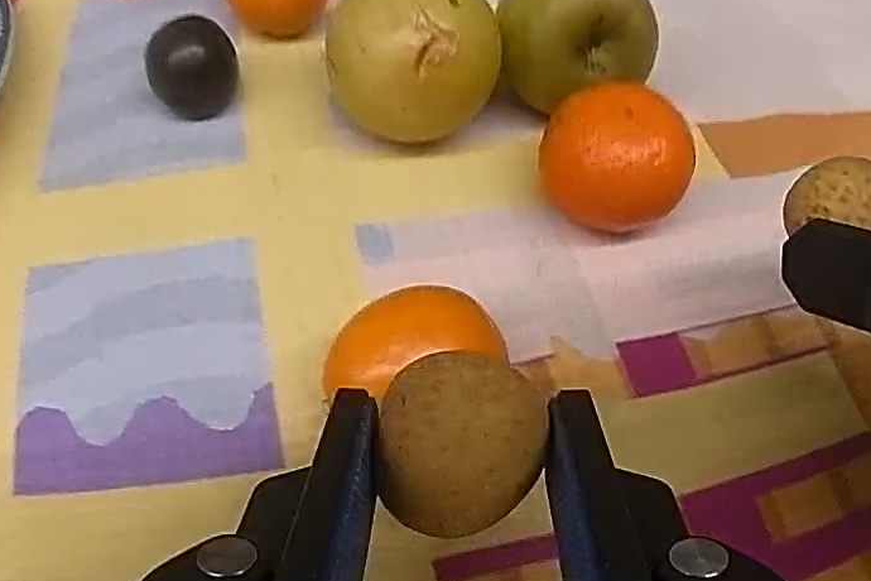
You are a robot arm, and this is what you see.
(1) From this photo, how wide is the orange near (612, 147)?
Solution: 4.0 cm
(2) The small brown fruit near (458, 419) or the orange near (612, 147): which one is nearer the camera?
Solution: The small brown fruit
